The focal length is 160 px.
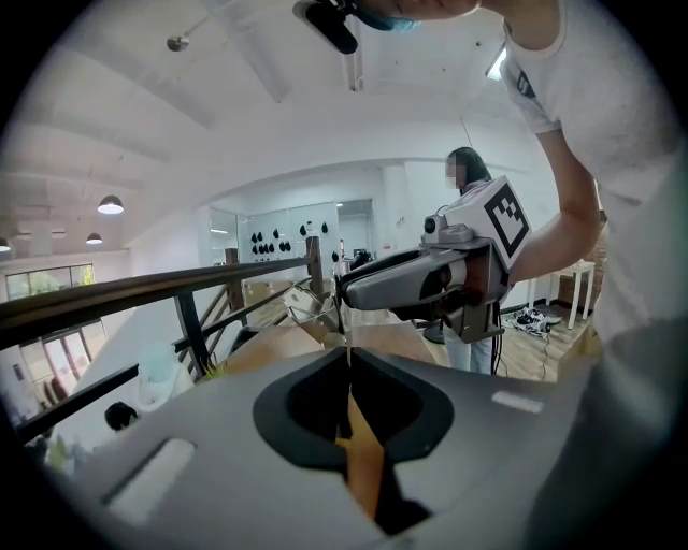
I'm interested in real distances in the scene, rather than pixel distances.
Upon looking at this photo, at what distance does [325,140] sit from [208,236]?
9.241ft

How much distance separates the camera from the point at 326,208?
3685mm

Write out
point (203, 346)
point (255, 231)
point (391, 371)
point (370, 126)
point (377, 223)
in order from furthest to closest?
point (255, 231)
point (377, 223)
point (370, 126)
point (203, 346)
point (391, 371)

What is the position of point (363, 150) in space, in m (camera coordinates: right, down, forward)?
(0.229, -1.457, 1.700)

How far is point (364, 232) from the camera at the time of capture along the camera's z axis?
459.2 cm

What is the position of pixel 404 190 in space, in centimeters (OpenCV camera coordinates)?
(76.5, -102.6, 188.5)

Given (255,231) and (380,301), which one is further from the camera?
(255,231)

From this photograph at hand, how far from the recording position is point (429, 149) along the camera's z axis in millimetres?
1603

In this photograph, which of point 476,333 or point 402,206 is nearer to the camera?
point 476,333

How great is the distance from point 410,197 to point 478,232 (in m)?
1.927

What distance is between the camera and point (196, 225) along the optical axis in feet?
7.694

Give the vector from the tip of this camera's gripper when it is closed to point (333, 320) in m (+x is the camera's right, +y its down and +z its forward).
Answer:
(-0.017, -0.013, 0.016)

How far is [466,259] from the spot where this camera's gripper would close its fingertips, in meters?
0.114

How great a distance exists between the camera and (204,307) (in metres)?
1.703

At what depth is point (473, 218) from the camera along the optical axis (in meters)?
0.116

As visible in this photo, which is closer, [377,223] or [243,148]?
[243,148]

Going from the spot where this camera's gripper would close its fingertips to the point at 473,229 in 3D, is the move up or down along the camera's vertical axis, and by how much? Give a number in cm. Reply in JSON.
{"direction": "up", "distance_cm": 8.9}

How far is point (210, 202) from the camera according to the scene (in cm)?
216.6

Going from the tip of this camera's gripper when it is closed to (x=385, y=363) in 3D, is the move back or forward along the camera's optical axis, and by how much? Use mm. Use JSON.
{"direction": "back", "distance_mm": 29}

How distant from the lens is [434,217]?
15.5cm

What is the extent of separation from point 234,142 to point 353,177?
2.415m

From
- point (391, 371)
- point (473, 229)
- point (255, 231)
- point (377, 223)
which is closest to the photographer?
point (391, 371)

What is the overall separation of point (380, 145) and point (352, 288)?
2.225 meters

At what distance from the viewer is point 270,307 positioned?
332.6cm

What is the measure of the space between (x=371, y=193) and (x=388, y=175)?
0.811m

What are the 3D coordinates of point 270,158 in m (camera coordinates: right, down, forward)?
(-1.009, -1.520, 1.820)

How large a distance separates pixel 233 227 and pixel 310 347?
168.71 inches
